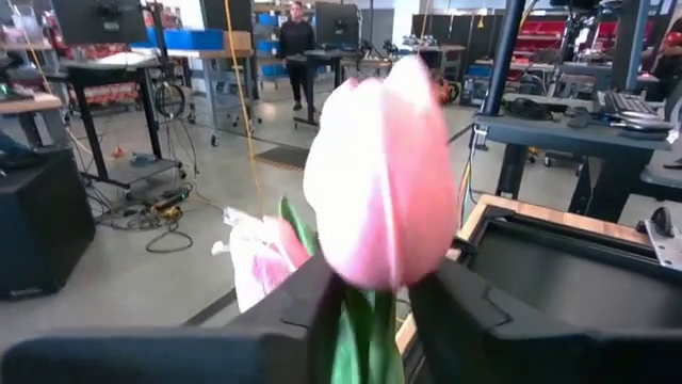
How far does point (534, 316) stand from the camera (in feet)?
0.20

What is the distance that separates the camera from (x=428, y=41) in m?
5.42

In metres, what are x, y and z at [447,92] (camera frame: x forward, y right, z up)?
(5.855, 1.749, 1.749)

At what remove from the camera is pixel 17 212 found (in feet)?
4.95

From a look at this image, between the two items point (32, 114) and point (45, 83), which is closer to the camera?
point (32, 114)

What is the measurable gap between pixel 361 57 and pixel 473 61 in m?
2.61

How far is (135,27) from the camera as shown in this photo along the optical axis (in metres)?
2.58

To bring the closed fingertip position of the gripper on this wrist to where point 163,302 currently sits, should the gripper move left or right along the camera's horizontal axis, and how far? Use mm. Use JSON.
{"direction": "left", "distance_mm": 895}

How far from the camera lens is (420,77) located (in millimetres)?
81

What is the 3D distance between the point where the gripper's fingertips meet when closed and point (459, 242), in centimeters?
53.4

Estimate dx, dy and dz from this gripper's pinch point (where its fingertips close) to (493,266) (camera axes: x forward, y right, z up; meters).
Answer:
(0.486, 0.249, -0.104)

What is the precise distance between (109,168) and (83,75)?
847 mm

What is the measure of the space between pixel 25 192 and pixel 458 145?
3705 mm

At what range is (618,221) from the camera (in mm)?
928

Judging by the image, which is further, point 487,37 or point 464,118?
point 487,37

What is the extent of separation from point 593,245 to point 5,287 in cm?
234.3

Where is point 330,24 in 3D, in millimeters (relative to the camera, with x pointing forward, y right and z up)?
(4013, -155, 1998)

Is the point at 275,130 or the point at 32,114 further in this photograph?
the point at 275,130

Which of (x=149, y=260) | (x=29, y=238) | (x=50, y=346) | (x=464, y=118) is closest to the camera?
(x=50, y=346)

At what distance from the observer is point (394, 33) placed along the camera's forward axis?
538.2 cm

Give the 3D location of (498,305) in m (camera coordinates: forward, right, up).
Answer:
(0.065, 0.029, -0.021)

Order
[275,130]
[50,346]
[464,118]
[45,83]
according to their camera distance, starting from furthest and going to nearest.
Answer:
[464,118], [275,130], [45,83], [50,346]

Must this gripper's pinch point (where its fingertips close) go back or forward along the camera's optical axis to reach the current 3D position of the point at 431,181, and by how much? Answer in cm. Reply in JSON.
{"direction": "back", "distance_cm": 3.8}

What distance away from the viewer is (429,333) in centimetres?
8.4

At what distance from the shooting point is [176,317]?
1.59m

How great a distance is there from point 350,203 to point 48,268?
2176 mm

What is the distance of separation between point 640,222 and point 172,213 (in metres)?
2.53
